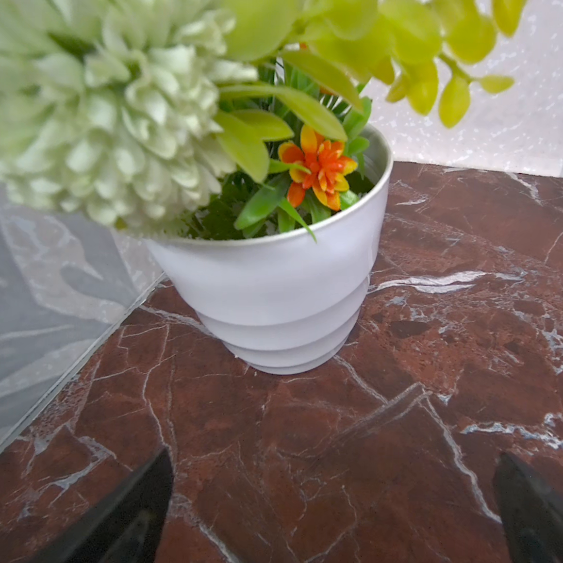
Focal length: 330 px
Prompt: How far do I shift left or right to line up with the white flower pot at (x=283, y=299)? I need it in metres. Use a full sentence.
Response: The sideways correction needed to align the end effector with the white flower pot at (x=283, y=299) is 0.018 metres left.

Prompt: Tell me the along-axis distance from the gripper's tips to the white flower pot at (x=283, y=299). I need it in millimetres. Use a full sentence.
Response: Measured along the approach axis, the fingertips are short of the white flower pot at (x=283, y=299) by 63 millimetres.

